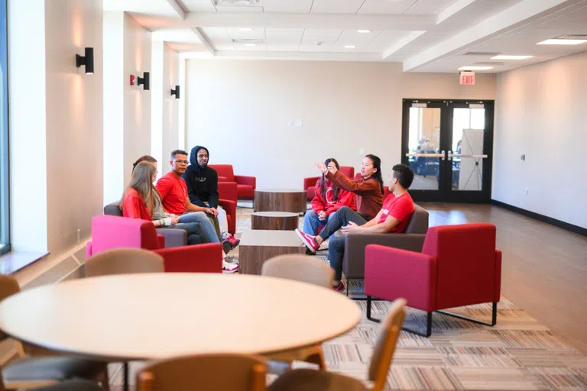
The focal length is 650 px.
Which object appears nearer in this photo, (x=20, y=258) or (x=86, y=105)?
(x=20, y=258)

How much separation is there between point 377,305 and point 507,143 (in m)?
9.97

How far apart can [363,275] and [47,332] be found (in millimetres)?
3970

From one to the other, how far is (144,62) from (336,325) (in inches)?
327

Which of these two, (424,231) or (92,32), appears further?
(92,32)

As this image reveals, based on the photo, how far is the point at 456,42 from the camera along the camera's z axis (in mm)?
10891

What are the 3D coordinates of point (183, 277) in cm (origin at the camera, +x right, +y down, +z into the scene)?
(-60, 45, 351)

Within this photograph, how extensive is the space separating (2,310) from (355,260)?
374 centimetres

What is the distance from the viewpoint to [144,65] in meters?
10.2

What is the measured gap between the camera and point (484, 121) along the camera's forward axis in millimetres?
15891

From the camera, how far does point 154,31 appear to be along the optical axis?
35.9 ft

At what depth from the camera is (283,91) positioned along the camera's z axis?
15430 millimetres

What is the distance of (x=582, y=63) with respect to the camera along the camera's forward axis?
1119 cm

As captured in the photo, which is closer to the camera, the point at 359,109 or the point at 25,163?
the point at 25,163

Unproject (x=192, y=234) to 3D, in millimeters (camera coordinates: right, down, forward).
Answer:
(-1094, 417, 6984)

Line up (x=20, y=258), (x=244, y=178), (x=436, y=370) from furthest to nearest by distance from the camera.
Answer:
(x=244, y=178), (x=20, y=258), (x=436, y=370)

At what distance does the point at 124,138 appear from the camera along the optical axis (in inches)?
349

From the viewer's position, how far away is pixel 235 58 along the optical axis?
15188mm

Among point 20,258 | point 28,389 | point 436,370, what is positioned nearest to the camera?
point 28,389

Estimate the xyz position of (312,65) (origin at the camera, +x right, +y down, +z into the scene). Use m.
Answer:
(0.46, -3.11, 15.41)

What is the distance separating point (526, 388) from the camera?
4078 mm

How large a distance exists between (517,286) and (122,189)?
17.6 ft

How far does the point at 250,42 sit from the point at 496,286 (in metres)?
9.49
